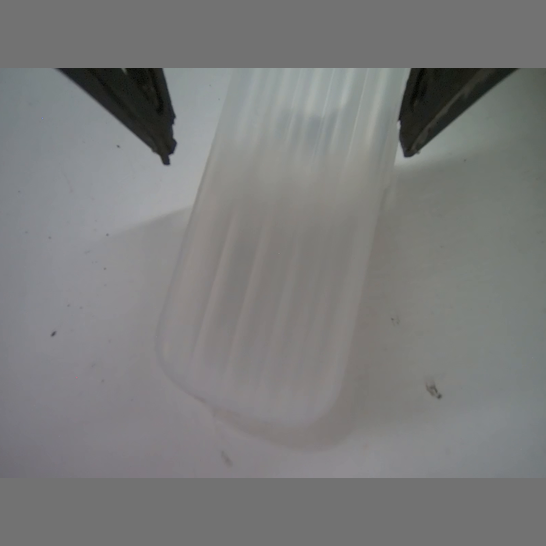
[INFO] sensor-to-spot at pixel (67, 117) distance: 0.149 metres
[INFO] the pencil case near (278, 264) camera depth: 0.106 metres
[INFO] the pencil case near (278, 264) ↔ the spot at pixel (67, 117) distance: 0.156 metres
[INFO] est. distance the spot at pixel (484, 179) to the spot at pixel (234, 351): 0.130 metres
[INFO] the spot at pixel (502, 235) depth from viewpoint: 0.086 metres
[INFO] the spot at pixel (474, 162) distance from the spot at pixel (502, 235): 0.032 metres
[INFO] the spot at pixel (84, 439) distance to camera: 0.116 metres
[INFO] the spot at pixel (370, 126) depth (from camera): 0.106 metres
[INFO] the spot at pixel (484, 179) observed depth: 0.091 metres
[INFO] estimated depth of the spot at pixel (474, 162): 0.093 metres
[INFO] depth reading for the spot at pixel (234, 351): 0.105 metres
